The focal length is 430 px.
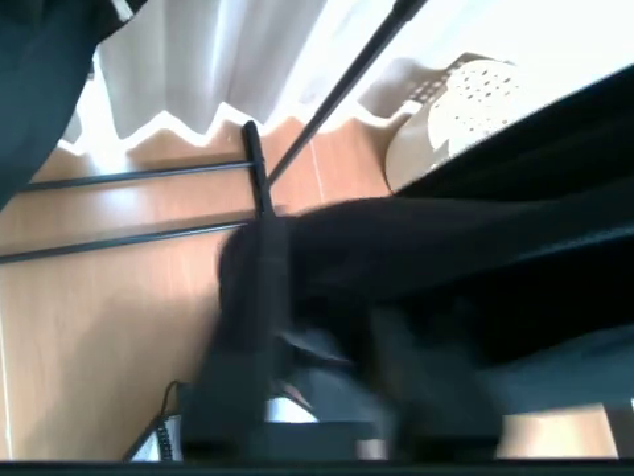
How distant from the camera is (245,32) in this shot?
0.89 metres

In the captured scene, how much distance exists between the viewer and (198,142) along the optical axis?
118.1 cm

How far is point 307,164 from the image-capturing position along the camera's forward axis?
4.207 feet

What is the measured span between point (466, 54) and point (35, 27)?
1054 millimetres

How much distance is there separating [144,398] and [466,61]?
1.17m

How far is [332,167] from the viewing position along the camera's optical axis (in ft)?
4.29

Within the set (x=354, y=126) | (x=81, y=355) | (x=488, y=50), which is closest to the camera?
(x=81, y=355)

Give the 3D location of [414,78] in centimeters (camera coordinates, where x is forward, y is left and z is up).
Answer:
(116.1, -25.3, 41.9)

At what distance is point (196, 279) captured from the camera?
3.608ft

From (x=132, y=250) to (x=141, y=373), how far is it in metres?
0.30

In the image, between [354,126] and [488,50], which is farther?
[354,126]

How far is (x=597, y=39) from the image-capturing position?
114.1cm

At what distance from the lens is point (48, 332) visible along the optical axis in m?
0.96

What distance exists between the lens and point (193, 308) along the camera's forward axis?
3.548 feet

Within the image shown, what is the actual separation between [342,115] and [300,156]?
8.07 inches

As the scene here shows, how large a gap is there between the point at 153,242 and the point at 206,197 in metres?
0.18

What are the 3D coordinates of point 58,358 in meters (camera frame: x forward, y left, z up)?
(0.952, 0.599, -0.281)

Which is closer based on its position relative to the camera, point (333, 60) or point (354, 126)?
point (333, 60)

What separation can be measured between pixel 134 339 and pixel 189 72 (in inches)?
25.00

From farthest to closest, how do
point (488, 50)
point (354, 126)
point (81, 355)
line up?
point (354, 126), point (488, 50), point (81, 355)

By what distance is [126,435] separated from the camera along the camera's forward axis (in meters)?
0.97

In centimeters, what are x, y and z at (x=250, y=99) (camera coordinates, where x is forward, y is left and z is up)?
(112.7, 17.7, 36.3)
